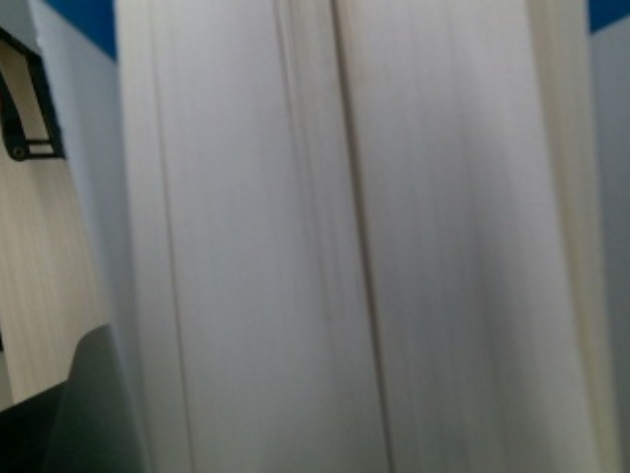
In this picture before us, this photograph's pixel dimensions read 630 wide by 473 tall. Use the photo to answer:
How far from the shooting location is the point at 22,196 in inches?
10.66

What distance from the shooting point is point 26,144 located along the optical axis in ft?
0.72

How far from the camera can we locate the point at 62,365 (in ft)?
0.85

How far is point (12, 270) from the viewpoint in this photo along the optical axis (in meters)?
0.27

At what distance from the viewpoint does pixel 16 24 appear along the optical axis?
18.4cm

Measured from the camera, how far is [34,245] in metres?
0.27

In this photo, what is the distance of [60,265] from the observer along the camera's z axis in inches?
10.52

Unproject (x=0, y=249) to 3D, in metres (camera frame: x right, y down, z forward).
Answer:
(-0.201, 0.008, 0.266)

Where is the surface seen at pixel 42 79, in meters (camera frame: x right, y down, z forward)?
(-0.148, -0.085, 0.225)

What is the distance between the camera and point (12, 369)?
0.26 meters

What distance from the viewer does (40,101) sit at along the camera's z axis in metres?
0.23
